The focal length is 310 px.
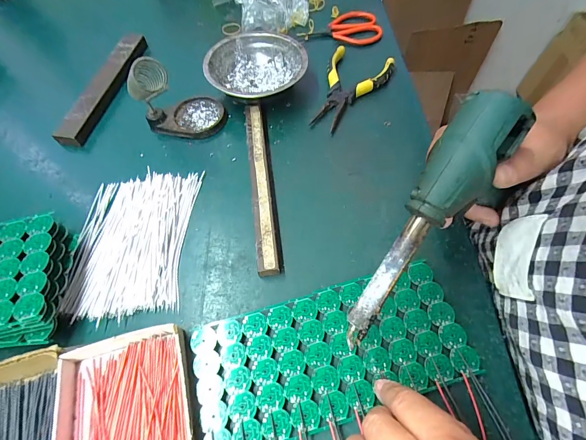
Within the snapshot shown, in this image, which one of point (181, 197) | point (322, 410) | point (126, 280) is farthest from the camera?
point (181, 197)

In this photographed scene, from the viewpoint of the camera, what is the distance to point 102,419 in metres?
0.23

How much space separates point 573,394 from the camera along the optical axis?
0.546 feet

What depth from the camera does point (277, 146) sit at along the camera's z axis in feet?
1.22

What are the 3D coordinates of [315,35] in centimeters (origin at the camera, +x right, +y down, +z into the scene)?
(3.3, -27.1, 45.2)

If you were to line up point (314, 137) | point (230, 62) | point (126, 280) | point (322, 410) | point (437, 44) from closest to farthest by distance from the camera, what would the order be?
point (322, 410), point (126, 280), point (314, 137), point (230, 62), point (437, 44)

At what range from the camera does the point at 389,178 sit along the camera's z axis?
1.134ft

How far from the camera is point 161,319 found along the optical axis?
0.903 feet

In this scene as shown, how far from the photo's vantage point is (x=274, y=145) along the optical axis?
37.1 centimetres

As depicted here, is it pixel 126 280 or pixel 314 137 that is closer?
pixel 126 280

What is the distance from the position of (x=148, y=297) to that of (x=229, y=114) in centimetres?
24.1

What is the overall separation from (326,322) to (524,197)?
180 millimetres

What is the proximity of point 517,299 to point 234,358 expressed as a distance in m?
0.21

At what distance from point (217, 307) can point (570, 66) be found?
3.553 feet

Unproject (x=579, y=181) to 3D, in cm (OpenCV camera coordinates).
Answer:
(18.1, -2.4, 19.4)

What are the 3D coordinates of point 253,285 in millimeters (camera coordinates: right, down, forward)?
(-37, 62, 288)

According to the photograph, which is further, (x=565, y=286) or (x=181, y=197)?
(x=181, y=197)

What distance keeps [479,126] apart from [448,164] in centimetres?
2.8

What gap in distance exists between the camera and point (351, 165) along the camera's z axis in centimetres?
35.6

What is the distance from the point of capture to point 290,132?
0.38 m

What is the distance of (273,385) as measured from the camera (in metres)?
0.24

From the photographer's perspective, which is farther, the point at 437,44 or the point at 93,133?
the point at 437,44

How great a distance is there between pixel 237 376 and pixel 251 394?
1.8 cm
